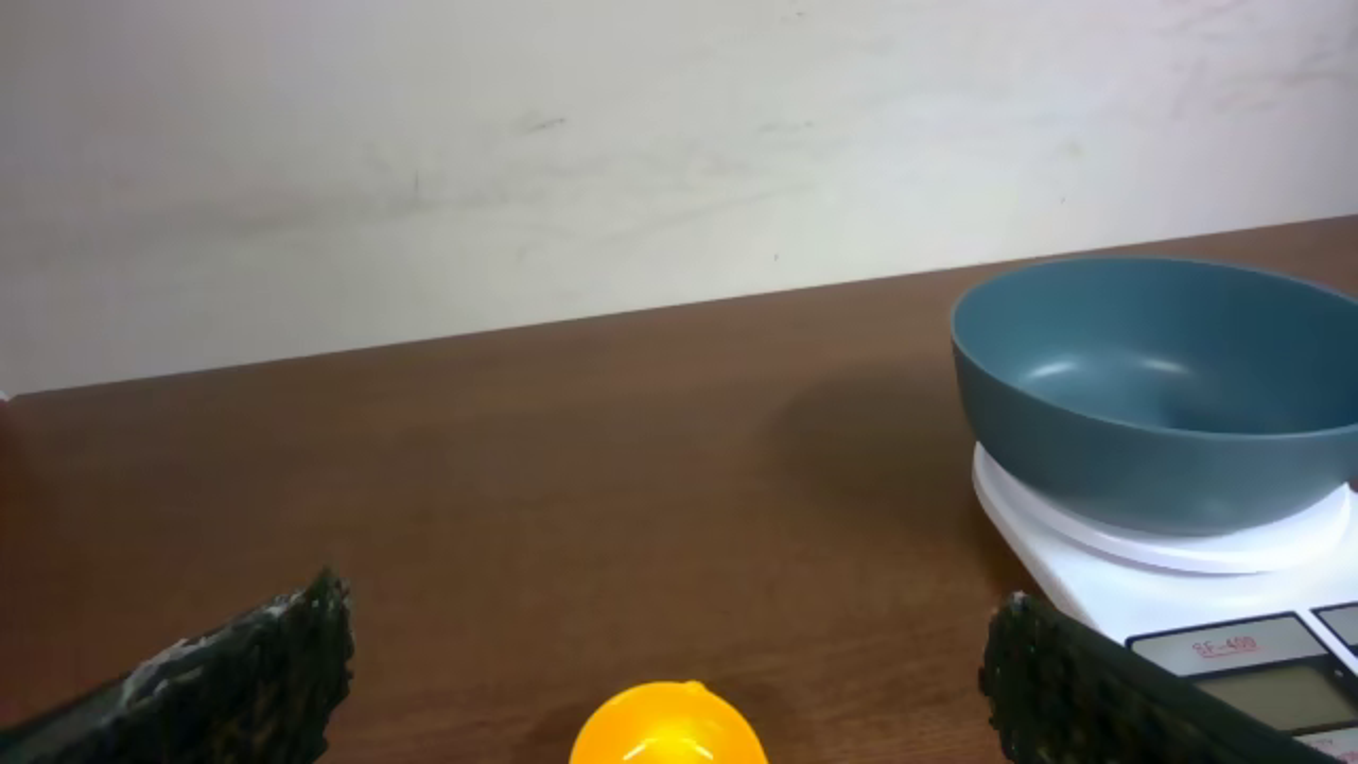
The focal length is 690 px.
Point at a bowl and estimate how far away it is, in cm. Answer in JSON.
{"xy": [1157, 372], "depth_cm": 36.1}
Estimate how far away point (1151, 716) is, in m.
0.067
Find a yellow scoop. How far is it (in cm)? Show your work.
Pixel: (663, 722)
Endpoints: (586, 722), (745, 722)
Apparent size = 745 - 586 = 159 px
True size ~ 5.4 cm
Distance from the camera = focal length * true size / apparent size = 690 * 5.4 / 159 = 23.4 cm
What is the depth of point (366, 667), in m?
0.310
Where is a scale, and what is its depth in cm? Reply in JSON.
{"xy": [1227, 605], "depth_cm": 26.4}
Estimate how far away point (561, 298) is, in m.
0.623
